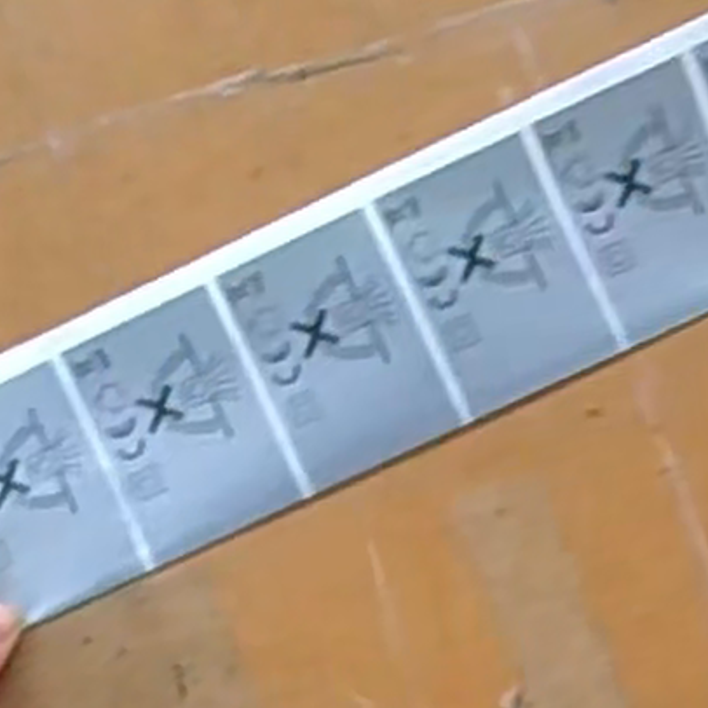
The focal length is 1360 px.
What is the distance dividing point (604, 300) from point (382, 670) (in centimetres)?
10.4

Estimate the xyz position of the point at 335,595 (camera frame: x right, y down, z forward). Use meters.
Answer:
(-0.004, 0.058, 0.321)

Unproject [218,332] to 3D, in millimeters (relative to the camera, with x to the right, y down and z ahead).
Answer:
(-33, -5, 333)

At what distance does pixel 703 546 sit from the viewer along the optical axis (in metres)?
0.32

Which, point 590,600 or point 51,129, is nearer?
point 590,600

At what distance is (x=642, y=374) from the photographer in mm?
332

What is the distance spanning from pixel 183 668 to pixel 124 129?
0.451ft

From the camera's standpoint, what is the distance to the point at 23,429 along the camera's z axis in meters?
0.33

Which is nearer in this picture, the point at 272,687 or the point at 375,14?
the point at 272,687

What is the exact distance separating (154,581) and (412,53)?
0.489 ft

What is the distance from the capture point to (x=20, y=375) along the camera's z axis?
1.091 feet

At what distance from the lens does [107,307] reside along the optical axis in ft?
1.09

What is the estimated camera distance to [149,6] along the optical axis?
360 mm

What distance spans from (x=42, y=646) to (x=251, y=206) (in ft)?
0.40

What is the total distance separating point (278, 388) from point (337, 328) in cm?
2.0

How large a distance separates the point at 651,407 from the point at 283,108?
0.392ft

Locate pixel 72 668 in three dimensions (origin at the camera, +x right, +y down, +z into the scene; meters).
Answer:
(-0.068, 0.076, 0.320)

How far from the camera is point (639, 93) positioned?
337 millimetres

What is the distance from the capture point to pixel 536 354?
0.33 metres

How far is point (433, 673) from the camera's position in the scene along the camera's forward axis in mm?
314
